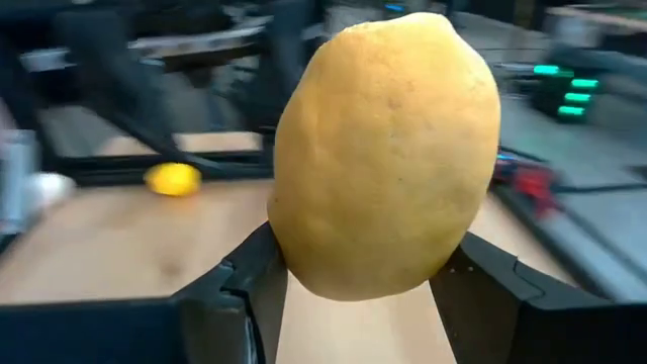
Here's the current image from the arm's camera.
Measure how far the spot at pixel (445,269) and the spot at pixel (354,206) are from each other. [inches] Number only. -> 1.3
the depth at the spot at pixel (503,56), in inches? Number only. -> 163.9
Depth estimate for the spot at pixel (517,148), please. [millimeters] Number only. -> 2569
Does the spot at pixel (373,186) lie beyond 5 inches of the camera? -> No.
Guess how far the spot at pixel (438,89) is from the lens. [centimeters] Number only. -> 6.8
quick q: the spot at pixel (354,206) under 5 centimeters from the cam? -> No.
